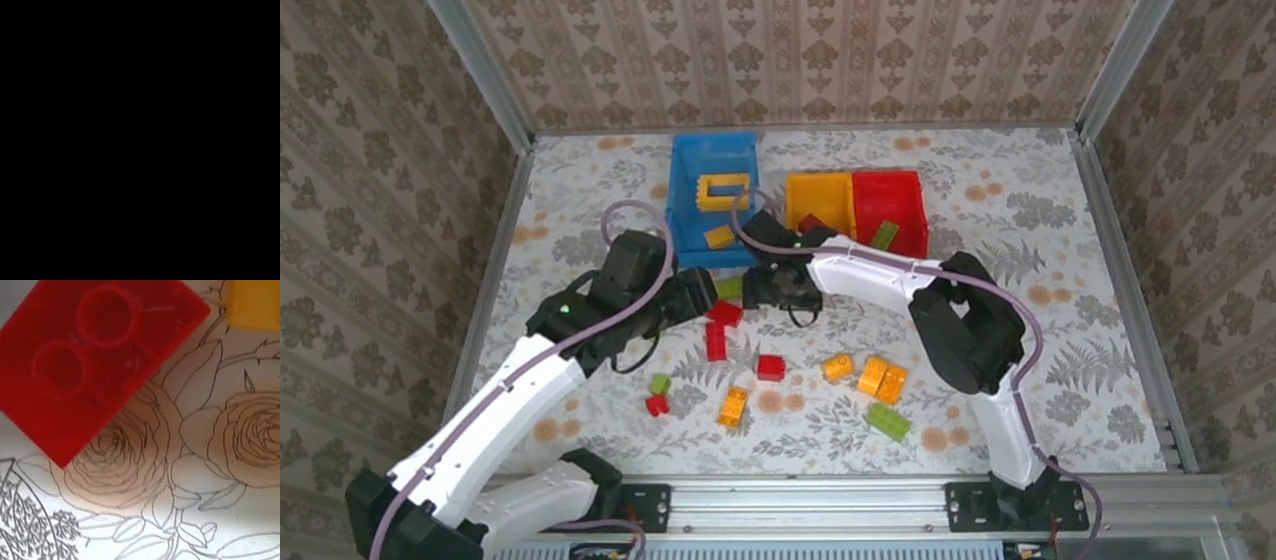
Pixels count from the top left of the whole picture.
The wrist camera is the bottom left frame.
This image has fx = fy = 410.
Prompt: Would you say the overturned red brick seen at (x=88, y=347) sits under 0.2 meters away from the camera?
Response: Yes

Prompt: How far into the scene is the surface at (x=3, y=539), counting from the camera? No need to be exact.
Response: 0.13 meters

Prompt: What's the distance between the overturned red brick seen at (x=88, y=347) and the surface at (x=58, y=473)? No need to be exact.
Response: 0.04 meters

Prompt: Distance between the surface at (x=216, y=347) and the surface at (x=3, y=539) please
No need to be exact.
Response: 0.08 meters

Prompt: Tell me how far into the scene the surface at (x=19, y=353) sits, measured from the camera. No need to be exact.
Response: 0.09 meters

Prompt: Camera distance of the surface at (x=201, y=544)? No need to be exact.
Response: 0.12 meters

